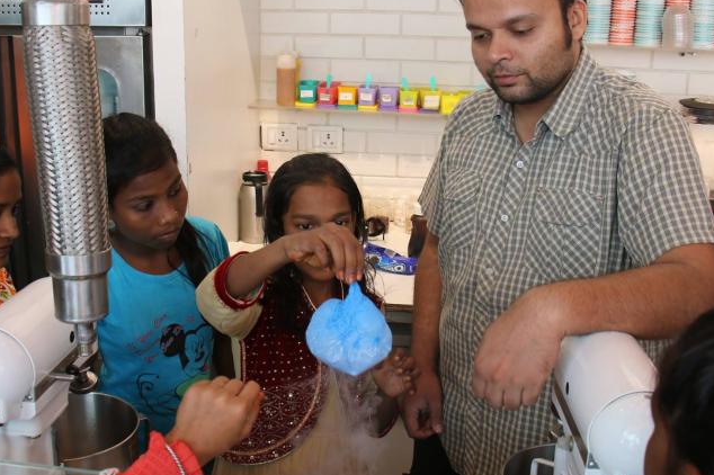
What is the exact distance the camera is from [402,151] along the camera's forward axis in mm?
3392

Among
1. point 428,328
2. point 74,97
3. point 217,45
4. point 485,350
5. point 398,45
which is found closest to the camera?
point 74,97

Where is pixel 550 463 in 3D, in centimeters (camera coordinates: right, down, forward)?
(27, 31, 108)

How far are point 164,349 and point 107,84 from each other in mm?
1095

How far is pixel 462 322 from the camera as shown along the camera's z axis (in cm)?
162

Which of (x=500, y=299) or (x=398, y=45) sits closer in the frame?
(x=500, y=299)

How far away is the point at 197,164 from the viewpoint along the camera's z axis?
2639 mm

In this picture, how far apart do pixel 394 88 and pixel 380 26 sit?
276 millimetres

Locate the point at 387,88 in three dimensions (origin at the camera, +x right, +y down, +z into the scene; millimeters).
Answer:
(128, -616, 3240)

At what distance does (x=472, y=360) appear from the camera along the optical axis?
1.60 m

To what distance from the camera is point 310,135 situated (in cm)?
341

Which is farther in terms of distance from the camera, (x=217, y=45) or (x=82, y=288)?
(x=217, y=45)

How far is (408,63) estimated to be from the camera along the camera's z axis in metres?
3.31

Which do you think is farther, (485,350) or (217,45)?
(217,45)

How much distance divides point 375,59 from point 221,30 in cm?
76

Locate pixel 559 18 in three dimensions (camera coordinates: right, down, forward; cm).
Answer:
(38, -41, 147)

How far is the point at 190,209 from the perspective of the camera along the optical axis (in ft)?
8.68

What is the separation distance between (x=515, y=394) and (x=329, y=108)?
234 cm

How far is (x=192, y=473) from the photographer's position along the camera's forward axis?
3.14 ft

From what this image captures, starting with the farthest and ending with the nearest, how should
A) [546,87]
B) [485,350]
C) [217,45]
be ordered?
1. [217,45]
2. [546,87]
3. [485,350]

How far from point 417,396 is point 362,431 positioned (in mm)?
215

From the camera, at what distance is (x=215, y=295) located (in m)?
1.53

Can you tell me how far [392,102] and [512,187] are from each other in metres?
1.74
